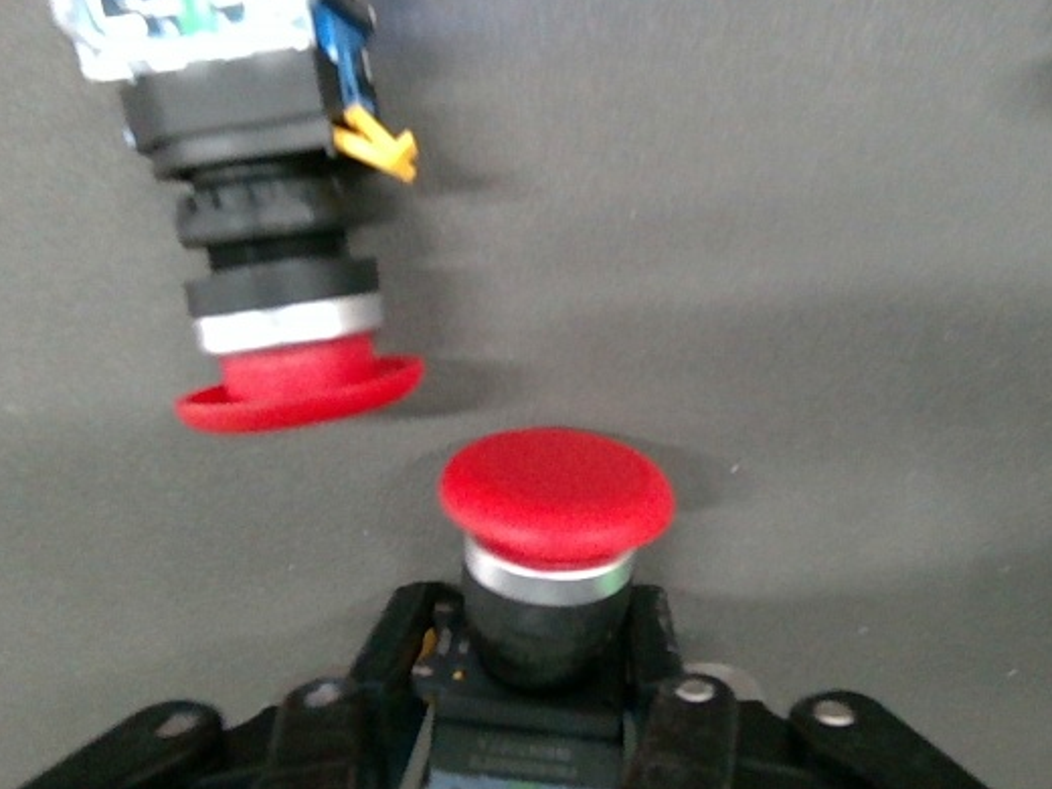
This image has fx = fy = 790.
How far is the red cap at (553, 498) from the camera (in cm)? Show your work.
True size ~ 3.8 cm
Edge pixels: (442, 498), (672, 498)
Apparent size = 672 - 442 = 230 px
Depth = focal length * true size / apparent size = 790 * 3.8 / 230 = 13.1 cm
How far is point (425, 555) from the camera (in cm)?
15.7
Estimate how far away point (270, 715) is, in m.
0.120
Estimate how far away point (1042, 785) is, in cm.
16.6
